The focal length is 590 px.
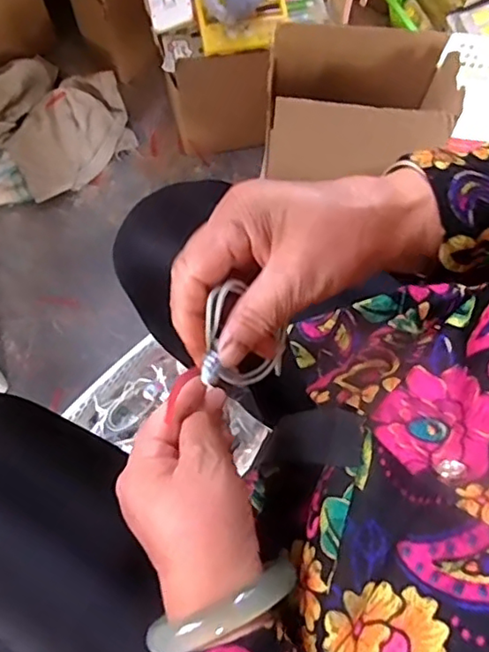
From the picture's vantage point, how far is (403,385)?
0.263m

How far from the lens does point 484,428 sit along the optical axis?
0.224 meters

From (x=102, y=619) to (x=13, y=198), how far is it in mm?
728

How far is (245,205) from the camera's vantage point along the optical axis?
261 mm

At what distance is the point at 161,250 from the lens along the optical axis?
47.7 cm

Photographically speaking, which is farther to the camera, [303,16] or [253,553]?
[303,16]

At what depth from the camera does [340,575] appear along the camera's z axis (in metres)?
0.238

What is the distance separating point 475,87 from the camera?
2.518ft

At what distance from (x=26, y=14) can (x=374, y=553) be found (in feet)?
3.283

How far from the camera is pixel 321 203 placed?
263 millimetres

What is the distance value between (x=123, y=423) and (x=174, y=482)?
44.4cm

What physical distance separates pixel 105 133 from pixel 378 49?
473mm

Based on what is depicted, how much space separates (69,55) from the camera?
99.8cm

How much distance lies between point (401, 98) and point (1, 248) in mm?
613

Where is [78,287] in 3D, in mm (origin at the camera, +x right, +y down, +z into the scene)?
(-247, -60, 864)

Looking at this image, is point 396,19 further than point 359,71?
Yes

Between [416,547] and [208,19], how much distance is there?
0.690 meters

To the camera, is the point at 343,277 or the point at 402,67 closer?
the point at 343,277

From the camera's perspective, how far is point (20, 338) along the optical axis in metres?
0.833

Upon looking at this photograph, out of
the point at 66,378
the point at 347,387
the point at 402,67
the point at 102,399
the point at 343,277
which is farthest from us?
the point at 66,378

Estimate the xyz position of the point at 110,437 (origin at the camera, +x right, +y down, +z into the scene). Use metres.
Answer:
(-0.160, 0.130, 0.707)

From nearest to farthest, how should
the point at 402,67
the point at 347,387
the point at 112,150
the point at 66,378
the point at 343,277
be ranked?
the point at 343,277, the point at 347,387, the point at 402,67, the point at 66,378, the point at 112,150

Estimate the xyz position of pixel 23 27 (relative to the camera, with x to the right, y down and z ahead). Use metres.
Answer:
(-0.366, -0.495, 0.931)
